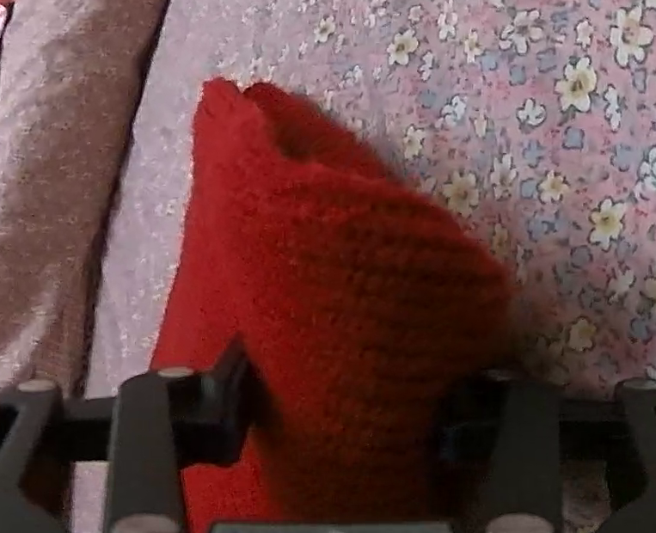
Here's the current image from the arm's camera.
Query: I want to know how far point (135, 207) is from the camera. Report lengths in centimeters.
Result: Approximately 55.3 cm
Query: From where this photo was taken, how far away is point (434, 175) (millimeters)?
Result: Approximately 166 mm
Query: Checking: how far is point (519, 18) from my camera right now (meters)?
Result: Approximately 0.143 m
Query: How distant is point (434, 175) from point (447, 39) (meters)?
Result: Approximately 0.040 m
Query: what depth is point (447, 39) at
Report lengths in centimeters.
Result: Approximately 16.9 cm
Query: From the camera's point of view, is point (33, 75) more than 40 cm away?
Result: Yes
